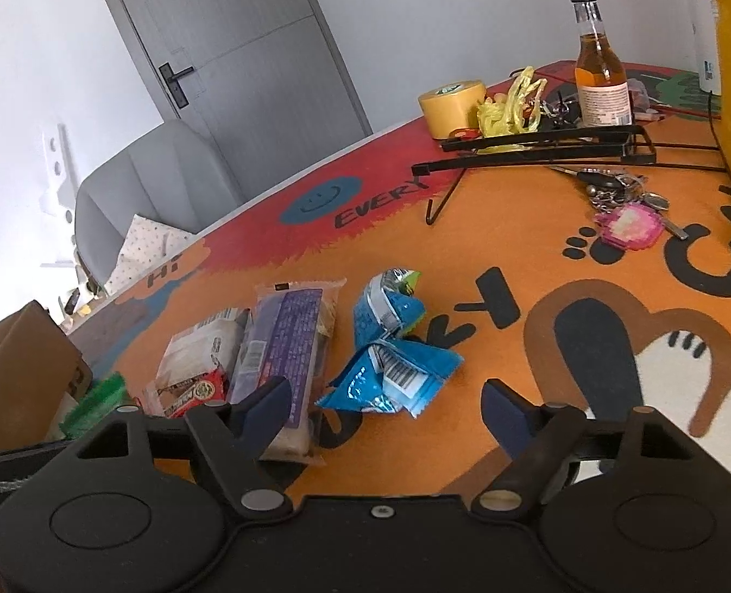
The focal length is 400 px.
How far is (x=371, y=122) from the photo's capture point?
1878mm

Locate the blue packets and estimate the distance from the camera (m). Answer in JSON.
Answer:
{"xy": [392, 368], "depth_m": 0.172}

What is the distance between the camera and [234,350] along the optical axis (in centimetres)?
23.9

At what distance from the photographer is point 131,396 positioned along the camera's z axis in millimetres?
285

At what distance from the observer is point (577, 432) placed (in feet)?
0.247

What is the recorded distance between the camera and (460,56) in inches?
36.65

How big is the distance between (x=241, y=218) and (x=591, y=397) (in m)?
0.440

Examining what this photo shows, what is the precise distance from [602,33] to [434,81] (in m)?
0.991

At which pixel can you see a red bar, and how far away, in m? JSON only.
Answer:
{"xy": [197, 391], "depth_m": 0.219}

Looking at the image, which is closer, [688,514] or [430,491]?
[688,514]

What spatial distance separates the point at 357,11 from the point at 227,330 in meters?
1.502

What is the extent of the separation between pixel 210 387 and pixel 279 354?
0.162 ft

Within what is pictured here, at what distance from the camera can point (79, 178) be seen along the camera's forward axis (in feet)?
4.874

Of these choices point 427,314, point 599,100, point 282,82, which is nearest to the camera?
point 427,314

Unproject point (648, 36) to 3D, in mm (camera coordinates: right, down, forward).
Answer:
(443, -411, 422)

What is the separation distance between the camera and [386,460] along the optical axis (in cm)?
16.9

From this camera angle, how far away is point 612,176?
23.9 cm

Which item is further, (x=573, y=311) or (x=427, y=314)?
(x=427, y=314)

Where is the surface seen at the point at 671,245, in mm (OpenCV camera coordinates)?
(179, -29, 187)
